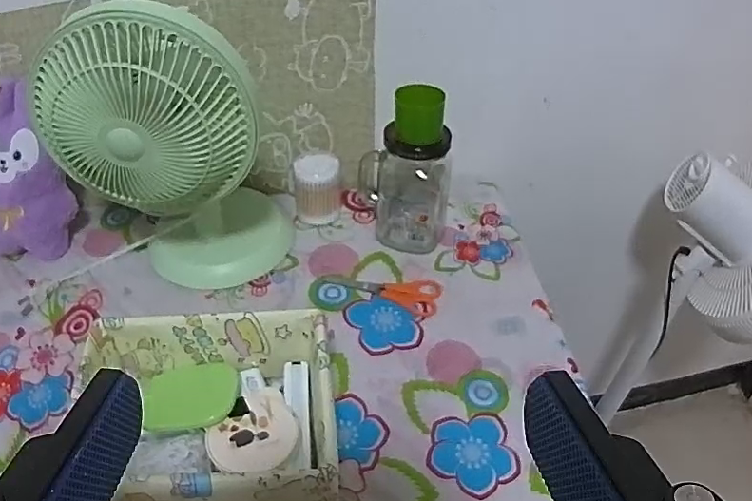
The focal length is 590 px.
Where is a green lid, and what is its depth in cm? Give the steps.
Pixel: (417, 102)
Endpoints: (417, 146), (420, 84)
Size in the image = sqrt((420 - 417)**2 + (146 - 84)**2) = 62 px
Real size ~ 6.5 cm
Depth = focal length * real size / size in the image = 590 * 6.5 / 62 = 61.9 cm
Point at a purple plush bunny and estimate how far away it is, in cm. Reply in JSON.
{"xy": [27, 196], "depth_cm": 62.9}
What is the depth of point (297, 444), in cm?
41.6
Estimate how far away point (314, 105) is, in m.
0.711
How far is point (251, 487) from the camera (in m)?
0.353
